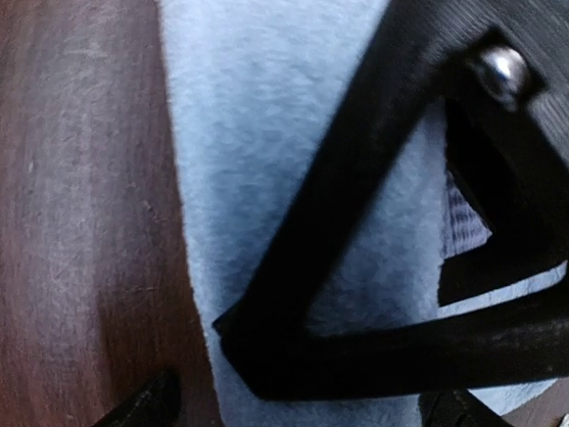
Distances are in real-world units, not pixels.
Straight-line distance, pixel 34,352 to pixel 162,248: 6 cm.
The estimated depth of pixel 124,197 from the camera is 9 cm.
The camera's distance to pixel 103,4 comes out to 8 cm.
Pixel 62,382 appears at a camera distance of 9 cm.
